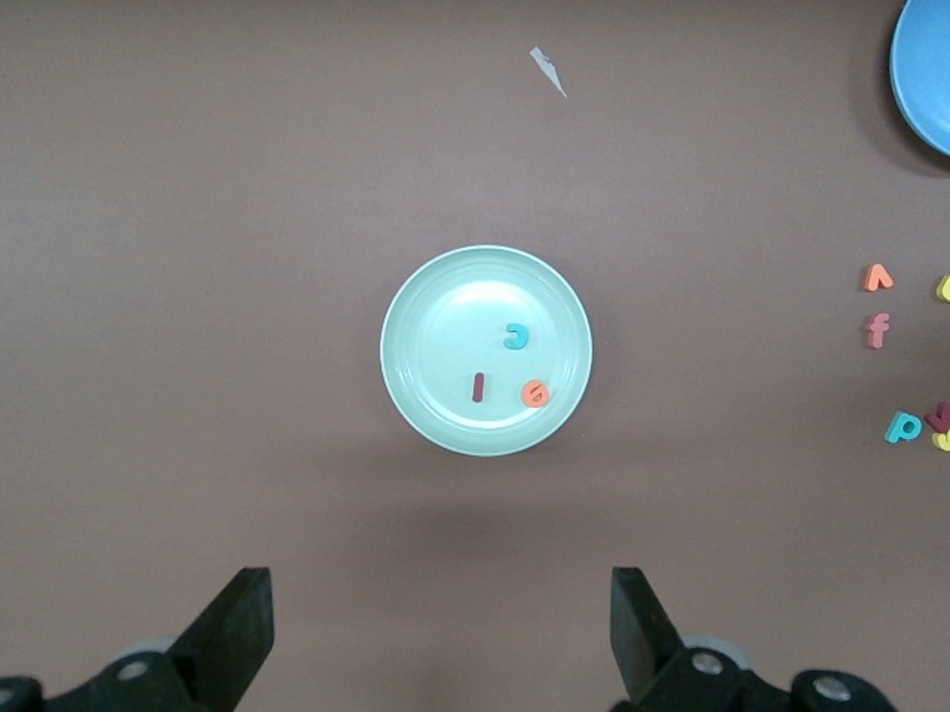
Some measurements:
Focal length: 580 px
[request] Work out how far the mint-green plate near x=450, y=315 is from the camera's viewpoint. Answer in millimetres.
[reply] 552
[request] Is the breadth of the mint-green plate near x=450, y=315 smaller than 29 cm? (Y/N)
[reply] Y
